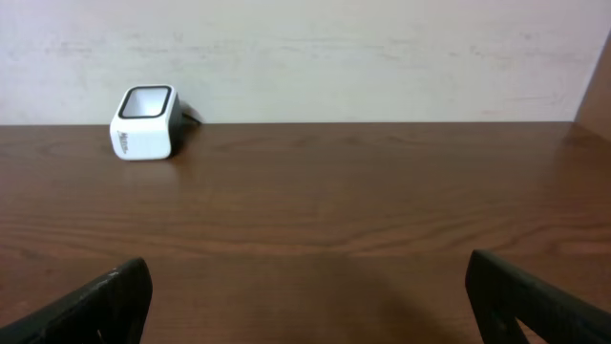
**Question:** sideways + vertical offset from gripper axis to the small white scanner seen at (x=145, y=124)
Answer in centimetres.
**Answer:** Go 23.7 centimetres to the left and 5.7 centimetres down.

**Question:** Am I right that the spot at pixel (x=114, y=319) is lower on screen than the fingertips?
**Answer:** Yes.

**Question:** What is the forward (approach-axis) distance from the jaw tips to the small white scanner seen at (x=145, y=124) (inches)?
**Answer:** About 14.7 inches, forward only.

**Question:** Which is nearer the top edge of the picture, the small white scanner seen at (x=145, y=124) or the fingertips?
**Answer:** The small white scanner seen at (x=145, y=124) is closer to the top edge than the fingertips.

